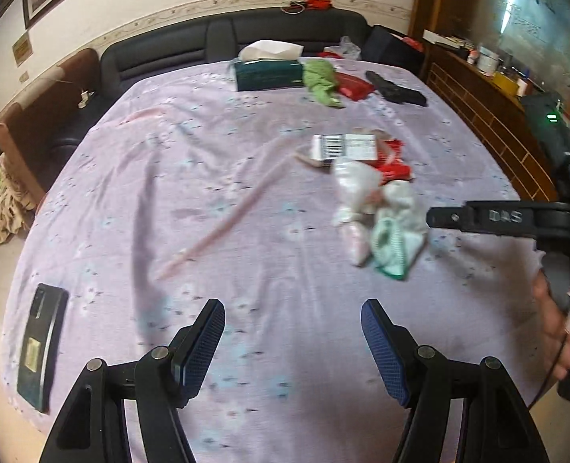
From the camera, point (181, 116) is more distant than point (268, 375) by 22 centimeters.
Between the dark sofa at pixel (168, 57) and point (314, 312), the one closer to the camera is point (314, 312).
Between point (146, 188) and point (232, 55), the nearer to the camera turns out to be point (146, 188).
